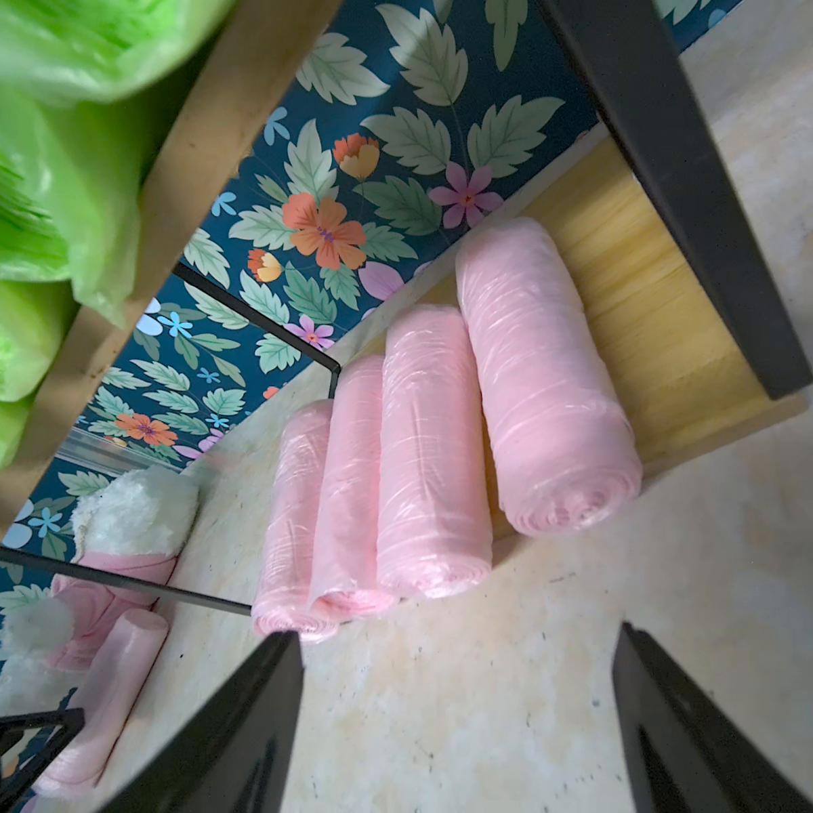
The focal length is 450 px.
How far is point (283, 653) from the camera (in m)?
0.086
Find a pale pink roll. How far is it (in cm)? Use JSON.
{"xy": [569, 472], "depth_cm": 14.8}
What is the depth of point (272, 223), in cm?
42.5
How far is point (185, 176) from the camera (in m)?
0.086
